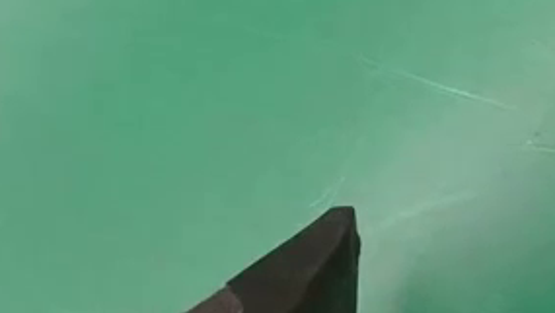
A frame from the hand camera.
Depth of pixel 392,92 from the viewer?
16.2cm
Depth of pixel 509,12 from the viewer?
15.7cm
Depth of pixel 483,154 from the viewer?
15.1cm
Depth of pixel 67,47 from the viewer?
19.7cm
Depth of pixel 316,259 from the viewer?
8.6cm
